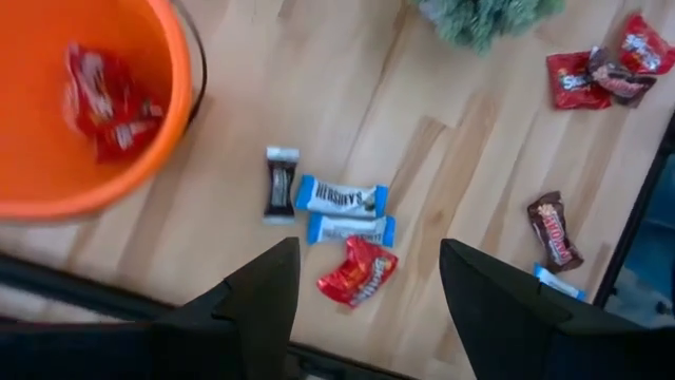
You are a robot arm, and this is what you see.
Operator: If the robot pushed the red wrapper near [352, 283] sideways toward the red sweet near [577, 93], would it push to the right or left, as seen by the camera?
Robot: right
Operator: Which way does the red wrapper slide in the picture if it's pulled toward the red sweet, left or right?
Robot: right
